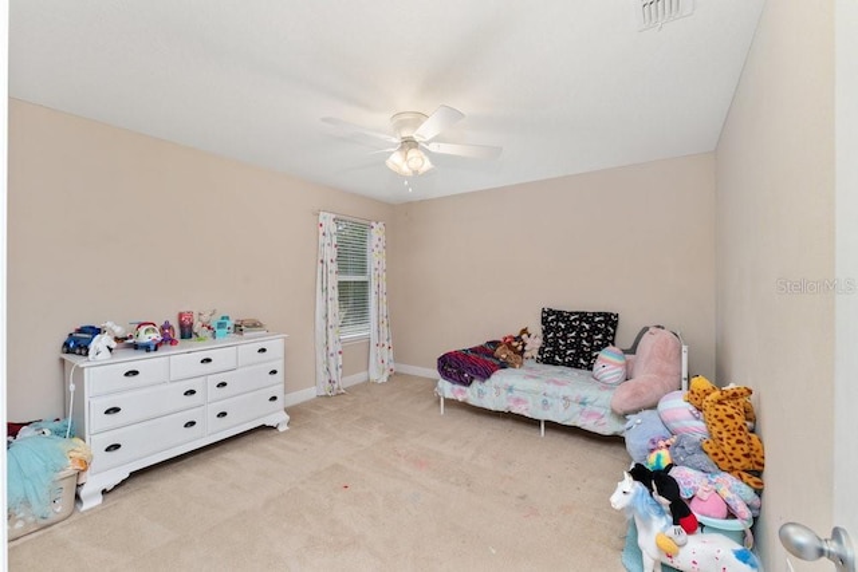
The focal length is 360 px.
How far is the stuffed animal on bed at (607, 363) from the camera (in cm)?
301.8
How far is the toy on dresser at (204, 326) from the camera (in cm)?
302.1
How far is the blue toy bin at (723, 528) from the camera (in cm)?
148.2
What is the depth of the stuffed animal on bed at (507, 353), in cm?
360.4
